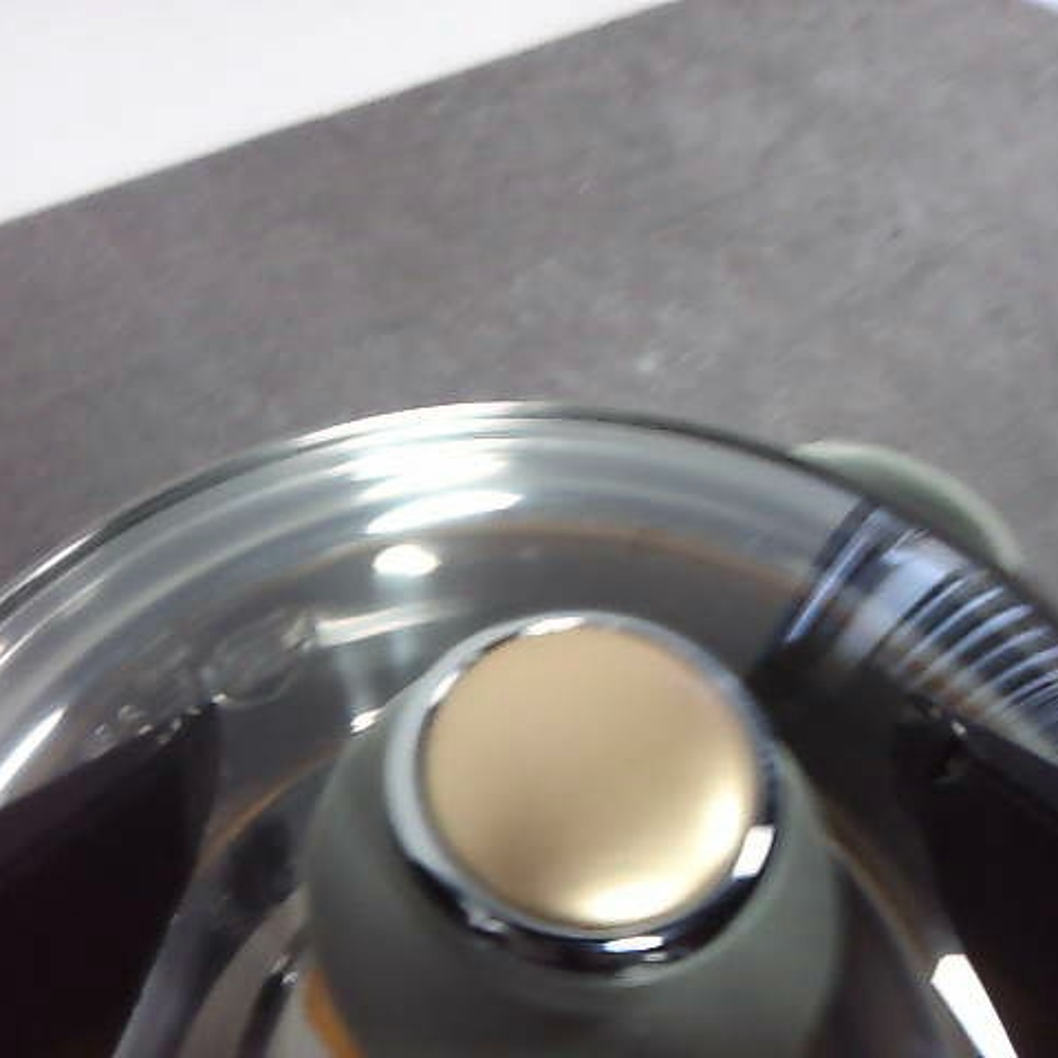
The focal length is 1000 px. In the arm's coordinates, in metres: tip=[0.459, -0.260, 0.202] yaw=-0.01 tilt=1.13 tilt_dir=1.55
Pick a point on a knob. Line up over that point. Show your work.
Knob: pixel (585, 776)
Where the gripper would land: (560, 732)
Offset right in the picture ≈ 0.003 m
Offset up in the picture ≈ -0.011 m
Picture right, in the arm's axes = (cos(yaw), sin(yaw)) = (cos(-0.01), sin(-0.01)) = (1.000, -0.010)
Picture up, in the arm's axes = (-sin(yaw), cos(yaw)) = (0.010, 1.000)
Move = offset right × picture right + offset up × picture up = 0.003 × (1.000, -0.010) + (-0.011) × (0.010, 1.000) = (0.003, -0.011) m
New position = tip + move = (0.459, -0.260) + (0.003, -0.011) = (0.462, -0.271) m
Distance to move = √(0.003² + (-0.011)²) = 0.011 m
Lined up before moving (within 0.02 m)? 0.011 < 0.02, so yes
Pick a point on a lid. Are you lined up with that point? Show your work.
Lid: pixel (391, 519)
Where the gripper would land: (560, 732)
Offset right in the picture ≈ -0.037 m
Offset up in the picture ≈ 0.085 m
Picture right, in the arm's axes = (cos(yaw), sin(yaw)) = (cos(-0.01), sin(-0.01)) = (1.000, -0.010)
Picture up, in the arm's axes = (-sin(yaw), cos(yaw)) = (0.010, 1.000)
Move = offset right × picture right + offset up × picture up = -0.037 × (1.000, -0.010) + 0.085 × (0.010, 1.000) = (-0.036, 0.085) m
New position = tip + move = (0.459, -0.260) + (-0.036, 0.085) = (0.423, -0.175) m
Distance to move = √((-0.036)² + 0.085²) = 0.092 m
Lined up (within 0.02 m)? 0.092 ≥ 0.02, so no
